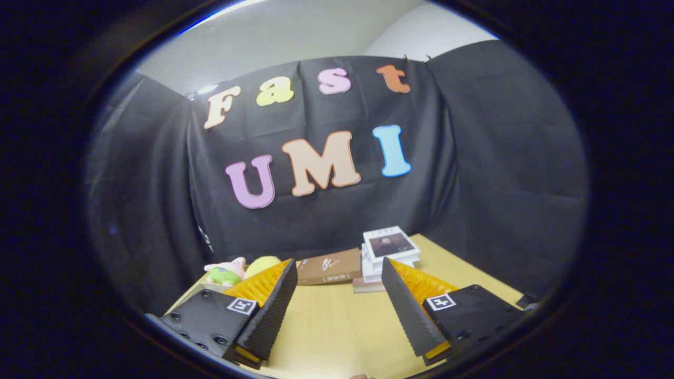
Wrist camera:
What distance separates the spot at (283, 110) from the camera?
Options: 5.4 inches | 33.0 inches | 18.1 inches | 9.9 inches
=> 33.0 inches
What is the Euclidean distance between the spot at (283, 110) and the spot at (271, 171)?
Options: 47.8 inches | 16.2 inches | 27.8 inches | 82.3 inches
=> 16.2 inches
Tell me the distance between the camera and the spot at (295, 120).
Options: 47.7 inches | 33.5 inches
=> 33.5 inches
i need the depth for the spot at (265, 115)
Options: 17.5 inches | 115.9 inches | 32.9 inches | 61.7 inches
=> 32.9 inches
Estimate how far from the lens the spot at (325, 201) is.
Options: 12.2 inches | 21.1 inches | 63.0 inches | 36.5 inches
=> 36.5 inches
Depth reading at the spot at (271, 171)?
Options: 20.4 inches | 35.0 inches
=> 35.0 inches
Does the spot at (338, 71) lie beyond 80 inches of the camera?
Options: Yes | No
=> No
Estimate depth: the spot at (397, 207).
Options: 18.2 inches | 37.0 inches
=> 37.0 inches
